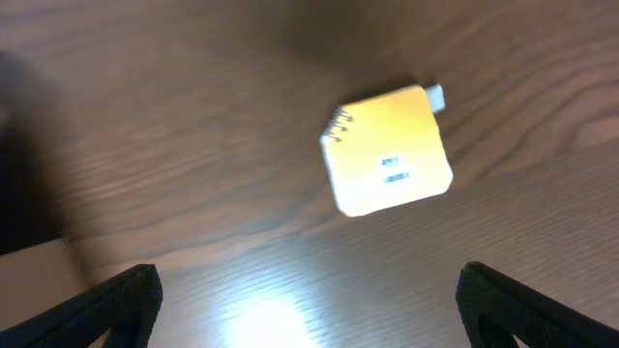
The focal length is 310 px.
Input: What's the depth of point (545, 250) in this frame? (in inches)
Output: roughly 9.6 in
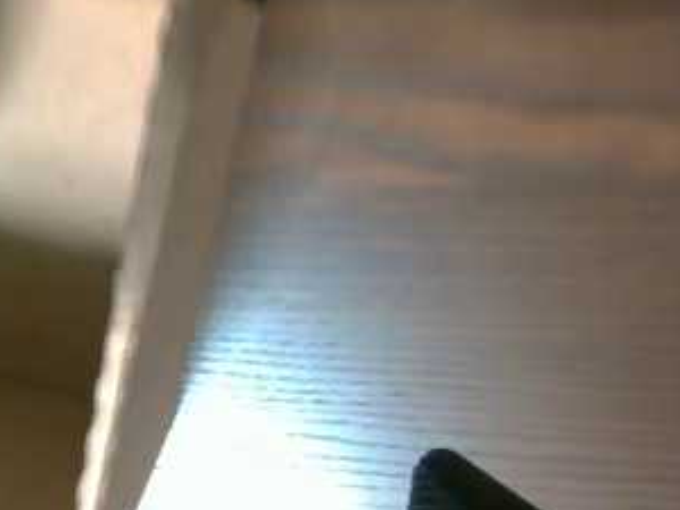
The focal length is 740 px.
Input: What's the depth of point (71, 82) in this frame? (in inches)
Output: roughly 7.9 in
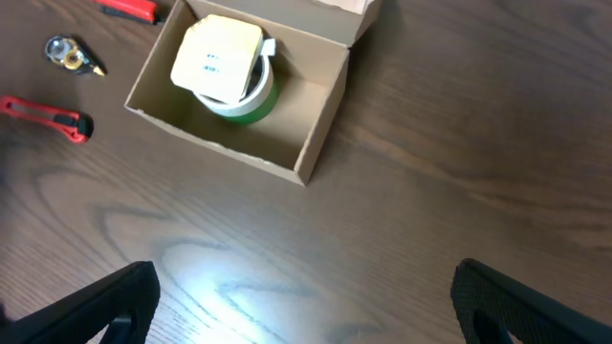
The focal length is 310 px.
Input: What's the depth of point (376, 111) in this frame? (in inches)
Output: roughly 15.3 in
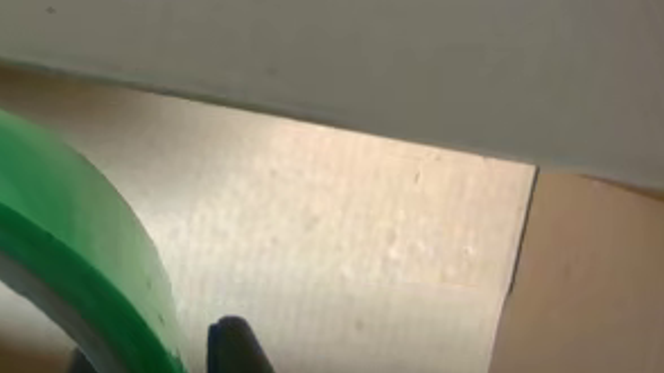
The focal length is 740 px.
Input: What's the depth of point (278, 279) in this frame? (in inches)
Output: roughly 8.7 in
